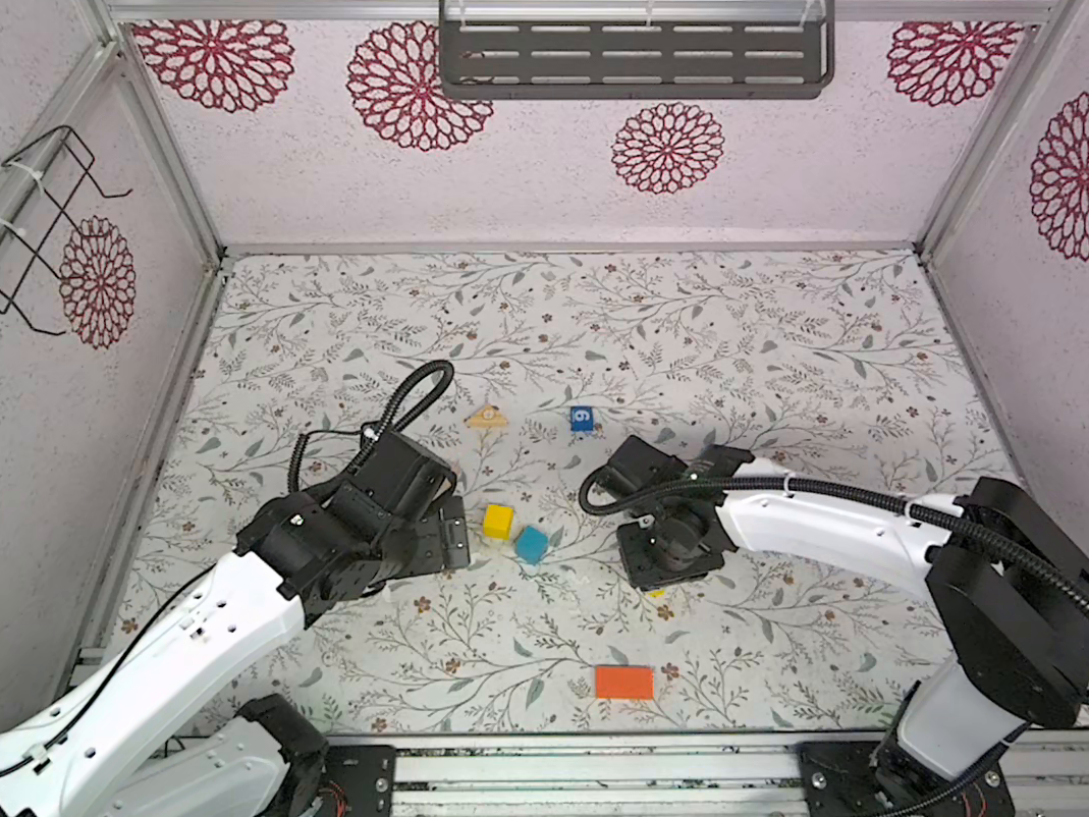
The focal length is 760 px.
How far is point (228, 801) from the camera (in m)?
0.595
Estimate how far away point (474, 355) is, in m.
1.106
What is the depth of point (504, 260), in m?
1.232
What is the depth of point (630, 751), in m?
0.785
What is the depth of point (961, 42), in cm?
101.4
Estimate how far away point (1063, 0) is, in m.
0.935
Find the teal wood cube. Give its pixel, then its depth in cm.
(531, 544), 92.4 cm
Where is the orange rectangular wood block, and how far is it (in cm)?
(610, 682), 82.0 cm
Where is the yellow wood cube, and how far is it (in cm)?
(498, 521), 91.3 cm
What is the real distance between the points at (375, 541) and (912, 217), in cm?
105.4
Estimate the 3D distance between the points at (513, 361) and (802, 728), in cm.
56.8
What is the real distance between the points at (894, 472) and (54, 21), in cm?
117.7
